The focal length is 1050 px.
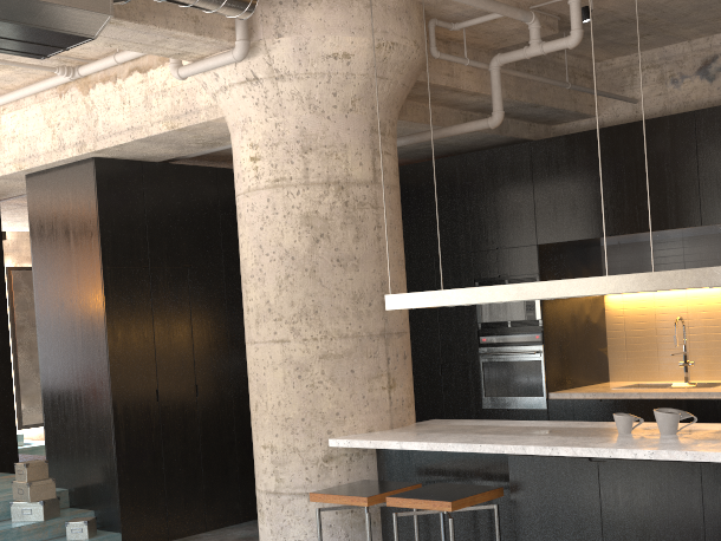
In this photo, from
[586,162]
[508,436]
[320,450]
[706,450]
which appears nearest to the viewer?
[706,450]

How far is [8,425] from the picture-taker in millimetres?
10169

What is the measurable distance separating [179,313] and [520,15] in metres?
3.65

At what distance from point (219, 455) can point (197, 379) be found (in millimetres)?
667

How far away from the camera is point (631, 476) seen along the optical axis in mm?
4866

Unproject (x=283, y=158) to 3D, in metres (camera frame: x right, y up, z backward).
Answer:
(-0.47, 0.68, -6.53)

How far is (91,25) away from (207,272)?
4.01 metres

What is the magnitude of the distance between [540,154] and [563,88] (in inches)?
29.9

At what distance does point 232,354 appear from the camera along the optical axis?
29.4 ft

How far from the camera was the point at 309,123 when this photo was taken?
21.4ft

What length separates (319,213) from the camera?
21.3 ft

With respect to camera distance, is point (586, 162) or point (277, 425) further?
point (586, 162)

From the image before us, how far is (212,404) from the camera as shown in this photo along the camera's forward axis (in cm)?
878

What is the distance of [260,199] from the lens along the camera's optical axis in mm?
6617

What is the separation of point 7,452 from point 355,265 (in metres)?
5.20

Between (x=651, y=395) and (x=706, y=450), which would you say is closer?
(x=706, y=450)

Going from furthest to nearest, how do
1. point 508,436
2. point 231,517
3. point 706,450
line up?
1. point 231,517
2. point 508,436
3. point 706,450

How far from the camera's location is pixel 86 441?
8347 millimetres

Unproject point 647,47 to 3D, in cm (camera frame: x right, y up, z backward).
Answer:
(243, 189, -885)

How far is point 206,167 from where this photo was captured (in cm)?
895

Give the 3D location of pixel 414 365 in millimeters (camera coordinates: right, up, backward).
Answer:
(487, -862, -9456)

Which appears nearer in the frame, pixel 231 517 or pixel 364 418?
pixel 364 418

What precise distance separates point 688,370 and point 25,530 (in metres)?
5.33
